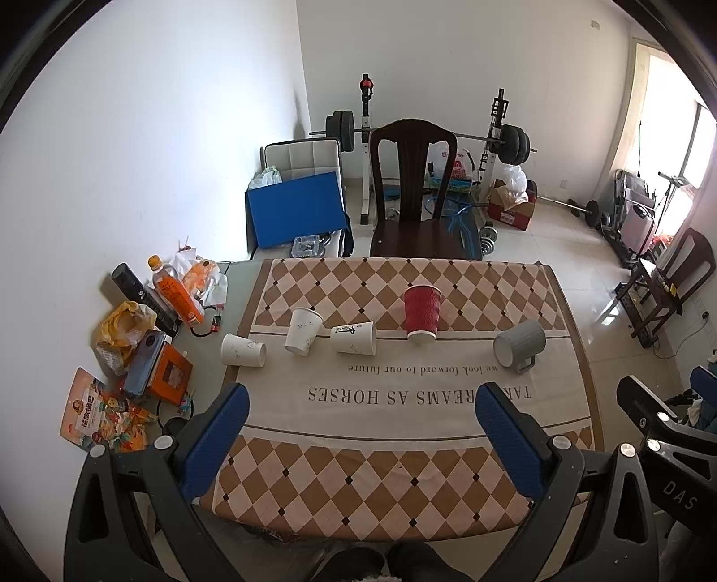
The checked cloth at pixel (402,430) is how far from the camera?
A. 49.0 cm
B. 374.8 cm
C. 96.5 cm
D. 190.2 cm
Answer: A. 49.0 cm
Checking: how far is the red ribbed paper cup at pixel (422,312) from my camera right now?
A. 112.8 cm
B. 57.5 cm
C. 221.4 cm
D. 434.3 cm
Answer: B. 57.5 cm
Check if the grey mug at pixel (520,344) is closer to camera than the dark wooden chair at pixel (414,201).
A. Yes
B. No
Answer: A. Yes
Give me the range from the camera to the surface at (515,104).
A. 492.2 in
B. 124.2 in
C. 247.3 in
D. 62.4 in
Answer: D. 62.4 in
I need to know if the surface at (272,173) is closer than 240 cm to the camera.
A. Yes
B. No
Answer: A. Yes
